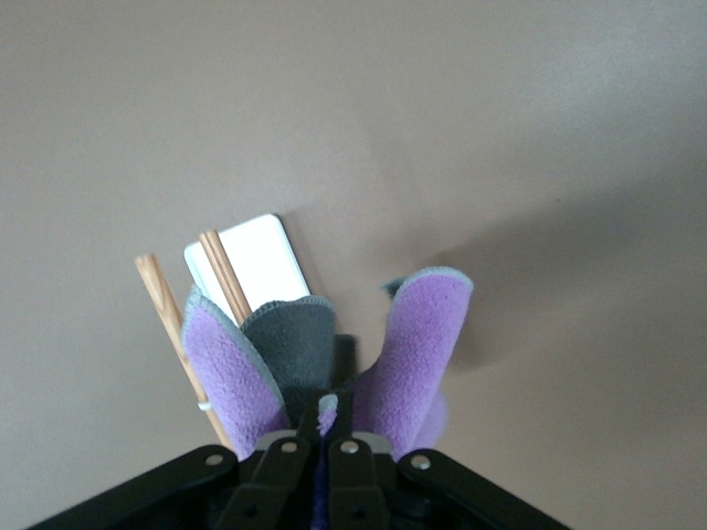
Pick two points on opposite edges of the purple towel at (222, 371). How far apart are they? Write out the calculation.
Real span ≈ 2.3 cm
Endpoints: (201, 382), (257, 354)
Span in pixels = √((257 − 201)² + (382 − 354)²) = 63 px
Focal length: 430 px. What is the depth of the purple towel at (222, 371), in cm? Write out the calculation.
Distance = focal length × real span / span in pixels = 430 × 2.3 / 63 = 15.7 cm
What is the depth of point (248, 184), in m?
0.42
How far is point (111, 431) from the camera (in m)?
0.49
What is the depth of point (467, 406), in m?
0.43
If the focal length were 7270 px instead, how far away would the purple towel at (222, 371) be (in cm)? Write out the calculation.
Distance = focal length × real span / span in pixels = 7270 × 2.3 / 63 = 265.4 cm
